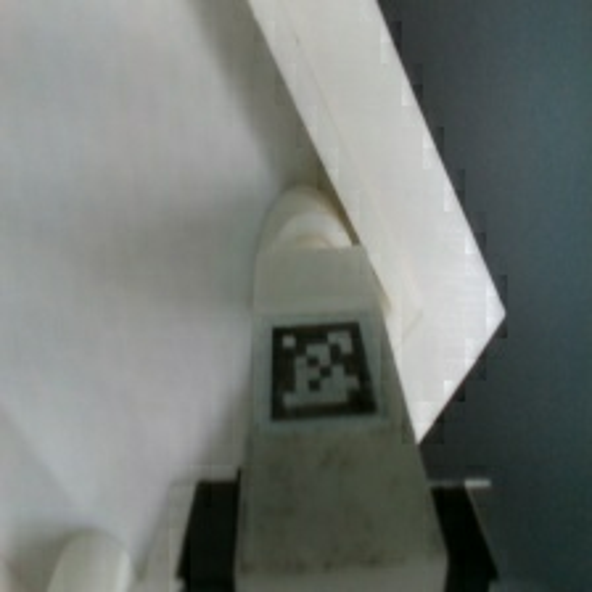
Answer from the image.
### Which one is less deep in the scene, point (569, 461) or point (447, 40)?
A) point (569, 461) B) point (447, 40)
B

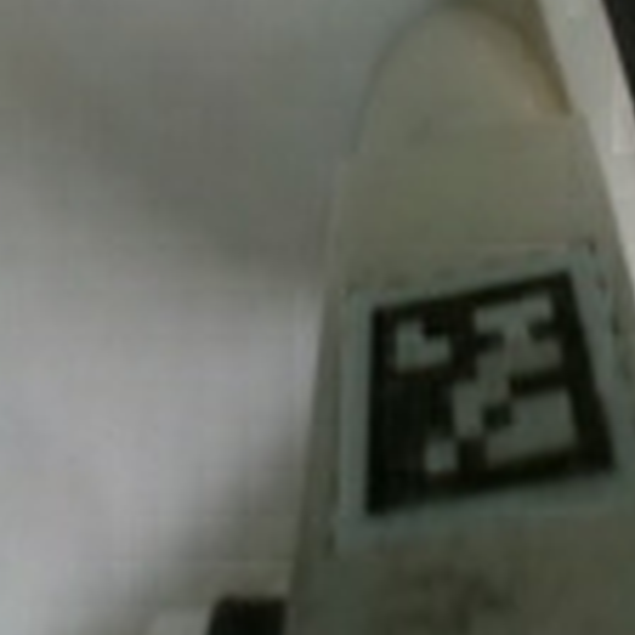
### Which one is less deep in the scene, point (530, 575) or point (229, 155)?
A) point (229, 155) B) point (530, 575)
B

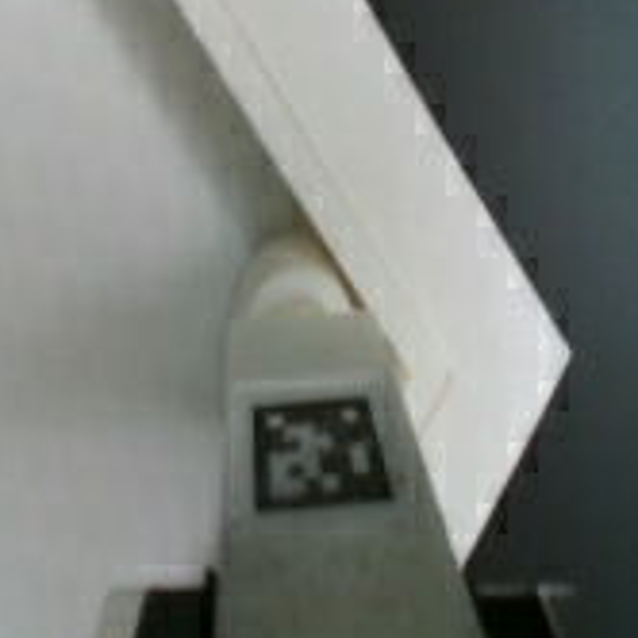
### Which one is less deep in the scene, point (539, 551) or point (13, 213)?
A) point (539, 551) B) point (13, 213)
B

